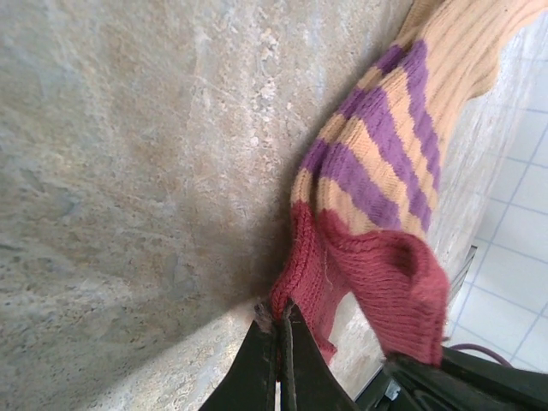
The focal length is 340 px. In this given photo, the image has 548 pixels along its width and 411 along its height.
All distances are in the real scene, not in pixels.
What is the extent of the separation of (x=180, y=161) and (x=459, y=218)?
336 mm

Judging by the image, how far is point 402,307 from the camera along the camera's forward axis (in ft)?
0.341

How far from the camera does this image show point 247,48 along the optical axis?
0.235 feet

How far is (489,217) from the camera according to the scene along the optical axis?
52.3cm

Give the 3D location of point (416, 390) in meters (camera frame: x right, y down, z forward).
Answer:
(0.051, 0.065, 0.118)

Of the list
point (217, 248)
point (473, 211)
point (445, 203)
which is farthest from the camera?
point (473, 211)

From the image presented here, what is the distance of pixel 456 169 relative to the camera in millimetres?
250

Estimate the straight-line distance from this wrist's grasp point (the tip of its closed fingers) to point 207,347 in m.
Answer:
0.023

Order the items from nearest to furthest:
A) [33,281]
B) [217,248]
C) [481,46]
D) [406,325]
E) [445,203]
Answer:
[33,281]
[217,248]
[406,325]
[481,46]
[445,203]

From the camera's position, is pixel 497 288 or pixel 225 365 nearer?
pixel 225 365

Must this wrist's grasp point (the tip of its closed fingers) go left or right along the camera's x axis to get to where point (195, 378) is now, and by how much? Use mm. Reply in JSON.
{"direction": "left", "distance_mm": 25}

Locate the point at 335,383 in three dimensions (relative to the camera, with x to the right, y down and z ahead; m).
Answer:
(0.011, 0.030, 0.057)

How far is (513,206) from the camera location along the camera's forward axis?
0.498 meters

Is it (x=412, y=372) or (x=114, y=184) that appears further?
(x=412, y=372)

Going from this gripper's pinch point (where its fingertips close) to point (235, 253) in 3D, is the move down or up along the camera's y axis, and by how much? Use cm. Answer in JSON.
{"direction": "up", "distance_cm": 2.0}

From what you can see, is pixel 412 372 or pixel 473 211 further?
pixel 473 211

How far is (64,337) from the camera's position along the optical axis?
0.065m

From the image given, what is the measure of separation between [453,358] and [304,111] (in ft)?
0.320

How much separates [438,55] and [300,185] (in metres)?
0.075

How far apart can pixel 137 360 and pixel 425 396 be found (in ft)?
0.321

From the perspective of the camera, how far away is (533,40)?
0.291m

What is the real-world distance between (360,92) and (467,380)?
103 millimetres

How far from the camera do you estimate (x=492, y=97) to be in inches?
9.98

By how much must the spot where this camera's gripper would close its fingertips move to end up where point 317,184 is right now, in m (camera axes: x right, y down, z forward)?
(0.012, -0.040, 0.004)

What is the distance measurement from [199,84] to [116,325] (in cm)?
5.4

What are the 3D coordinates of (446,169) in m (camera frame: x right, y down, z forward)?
(0.119, -0.025, 0.228)

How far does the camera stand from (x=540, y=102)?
0.446m
